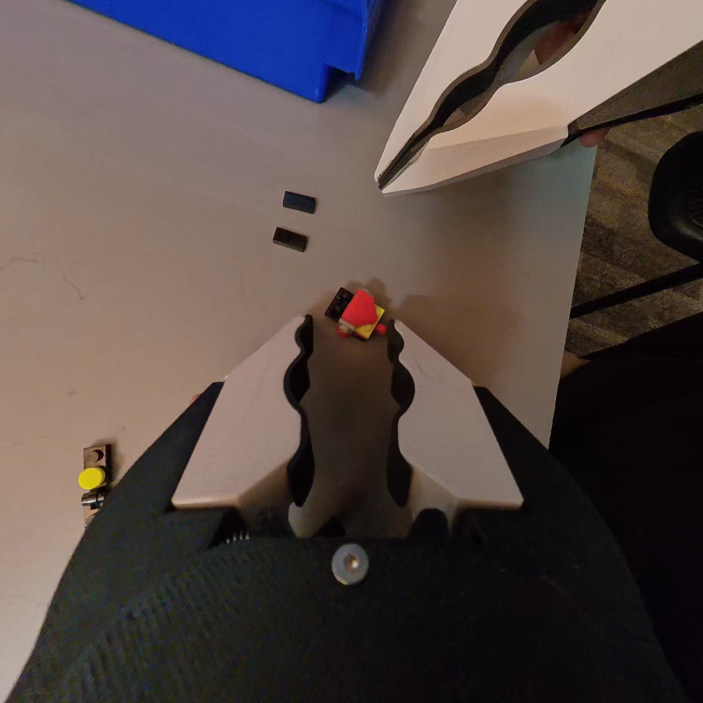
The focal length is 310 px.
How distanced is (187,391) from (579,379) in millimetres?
250

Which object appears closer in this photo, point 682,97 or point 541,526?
point 541,526

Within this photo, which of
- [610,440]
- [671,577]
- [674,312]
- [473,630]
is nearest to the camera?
[473,630]

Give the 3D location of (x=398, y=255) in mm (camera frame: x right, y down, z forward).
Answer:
(25, -52, 170)

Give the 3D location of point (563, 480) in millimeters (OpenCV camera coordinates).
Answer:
(46, 28, 67)

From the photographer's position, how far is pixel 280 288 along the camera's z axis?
0.511ft

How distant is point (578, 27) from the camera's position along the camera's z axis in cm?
11.7

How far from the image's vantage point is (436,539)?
57 mm

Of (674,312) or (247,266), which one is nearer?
(247,266)

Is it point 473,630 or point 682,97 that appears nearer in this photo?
point 473,630

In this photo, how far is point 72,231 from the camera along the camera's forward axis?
5.64 inches

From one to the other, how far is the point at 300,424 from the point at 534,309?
161 mm

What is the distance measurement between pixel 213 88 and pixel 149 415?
6.70 inches

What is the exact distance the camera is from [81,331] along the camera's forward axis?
0.138 m

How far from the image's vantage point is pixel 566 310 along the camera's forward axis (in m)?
0.183

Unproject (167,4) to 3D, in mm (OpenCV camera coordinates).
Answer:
(-85, -160, 145)

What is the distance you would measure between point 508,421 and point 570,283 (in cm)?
15.1

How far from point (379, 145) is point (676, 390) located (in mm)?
228

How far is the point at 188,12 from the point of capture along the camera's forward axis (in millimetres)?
146

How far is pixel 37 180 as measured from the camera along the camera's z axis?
0.144 meters

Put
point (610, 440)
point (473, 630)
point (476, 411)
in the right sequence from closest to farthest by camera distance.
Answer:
point (473, 630) < point (476, 411) < point (610, 440)

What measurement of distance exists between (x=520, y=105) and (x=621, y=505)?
18.0 centimetres

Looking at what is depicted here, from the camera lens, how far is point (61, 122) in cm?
15.0
